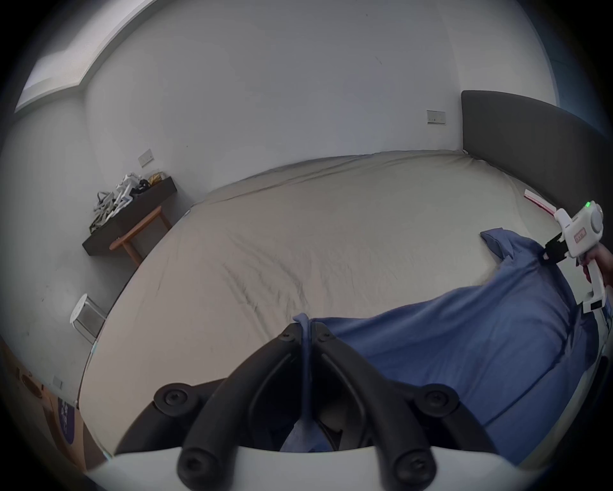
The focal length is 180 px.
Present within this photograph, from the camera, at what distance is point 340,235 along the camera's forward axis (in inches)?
17.31

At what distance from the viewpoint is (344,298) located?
11.85 inches

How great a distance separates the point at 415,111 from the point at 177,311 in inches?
61.70

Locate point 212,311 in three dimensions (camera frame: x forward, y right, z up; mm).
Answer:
(333, -198, -137)

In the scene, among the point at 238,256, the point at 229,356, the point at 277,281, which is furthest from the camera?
the point at 238,256

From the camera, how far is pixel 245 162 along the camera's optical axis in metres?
1.095

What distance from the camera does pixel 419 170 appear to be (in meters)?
0.700

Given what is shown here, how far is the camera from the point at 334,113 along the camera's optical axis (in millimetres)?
907

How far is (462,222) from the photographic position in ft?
1.221

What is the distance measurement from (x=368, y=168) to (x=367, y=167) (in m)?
0.024

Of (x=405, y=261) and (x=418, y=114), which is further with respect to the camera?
(x=418, y=114)

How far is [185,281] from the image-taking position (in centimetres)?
43.2

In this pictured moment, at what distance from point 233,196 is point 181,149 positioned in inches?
26.48

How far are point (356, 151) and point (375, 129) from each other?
0.639ft

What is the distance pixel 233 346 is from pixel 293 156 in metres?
1.116

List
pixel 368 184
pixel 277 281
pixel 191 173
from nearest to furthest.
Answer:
1. pixel 277 281
2. pixel 368 184
3. pixel 191 173

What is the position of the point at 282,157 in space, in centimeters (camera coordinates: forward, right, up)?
(108.6, -15.6, 58.0)

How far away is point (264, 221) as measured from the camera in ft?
1.940

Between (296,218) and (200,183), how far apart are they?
1047 mm

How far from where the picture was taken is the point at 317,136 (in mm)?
1004

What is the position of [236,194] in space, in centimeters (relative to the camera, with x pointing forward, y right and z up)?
(91.8, -38.2, 28.5)

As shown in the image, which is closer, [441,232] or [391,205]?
[441,232]

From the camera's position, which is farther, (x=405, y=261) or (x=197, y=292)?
(x=197, y=292)
